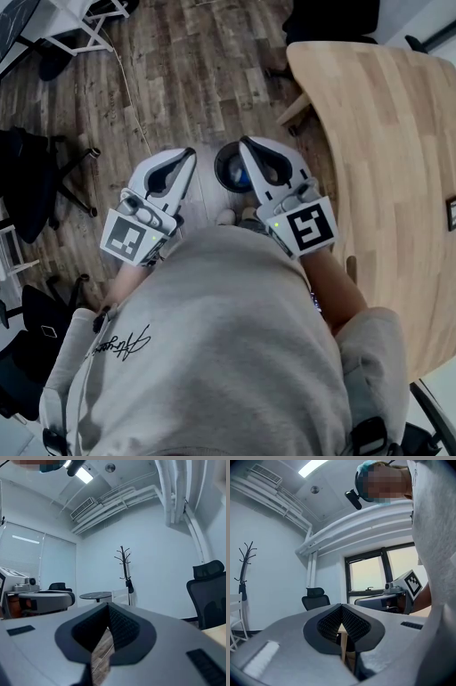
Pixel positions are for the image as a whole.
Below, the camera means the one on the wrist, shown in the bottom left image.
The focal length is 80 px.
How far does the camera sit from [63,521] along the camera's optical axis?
223.9cm

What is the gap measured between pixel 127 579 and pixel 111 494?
2199 mm

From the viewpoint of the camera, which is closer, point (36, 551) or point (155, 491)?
point (155, 491)

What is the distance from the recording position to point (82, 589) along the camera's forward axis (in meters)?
2.673

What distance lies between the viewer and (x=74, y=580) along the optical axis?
262.5 centimetres

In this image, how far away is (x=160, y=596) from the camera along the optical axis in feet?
5.021

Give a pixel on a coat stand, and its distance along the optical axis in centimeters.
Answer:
[123, 567], 178.1 centimeters

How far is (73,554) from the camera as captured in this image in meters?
2.636

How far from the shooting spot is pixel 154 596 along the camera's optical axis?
1595 millimetres

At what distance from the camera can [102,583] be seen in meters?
2.243

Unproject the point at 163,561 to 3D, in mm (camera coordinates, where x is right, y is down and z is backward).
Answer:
(998, -202, -1516)

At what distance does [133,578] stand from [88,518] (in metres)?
2.067

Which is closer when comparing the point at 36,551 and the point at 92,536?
the point at 36,551

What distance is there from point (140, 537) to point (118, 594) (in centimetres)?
133.2

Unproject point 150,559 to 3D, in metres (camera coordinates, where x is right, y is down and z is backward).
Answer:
(0.785, -0.266, -1.645)

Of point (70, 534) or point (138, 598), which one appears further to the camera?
point (70, 534)

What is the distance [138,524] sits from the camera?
1.781 m

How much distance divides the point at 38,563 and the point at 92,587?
1.622m
